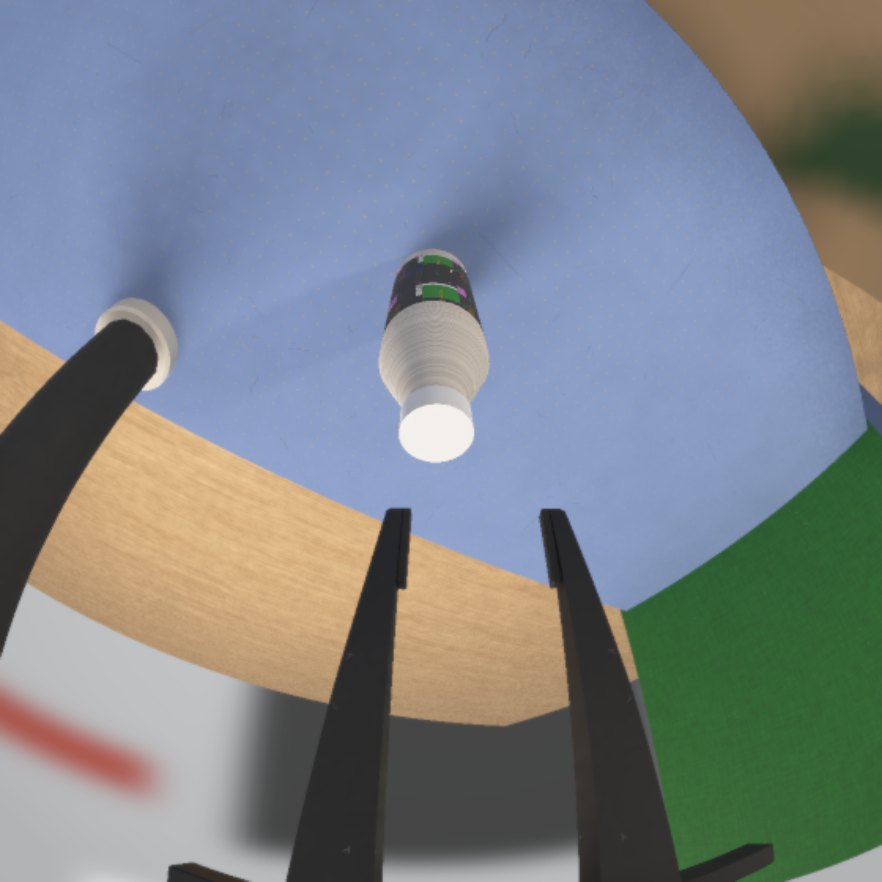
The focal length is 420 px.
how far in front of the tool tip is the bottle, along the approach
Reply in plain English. Roughly 0.080 m ahead of the tips.
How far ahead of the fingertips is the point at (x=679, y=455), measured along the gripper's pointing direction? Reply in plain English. Estimated 0.232 m.
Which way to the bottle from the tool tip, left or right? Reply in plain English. Left!
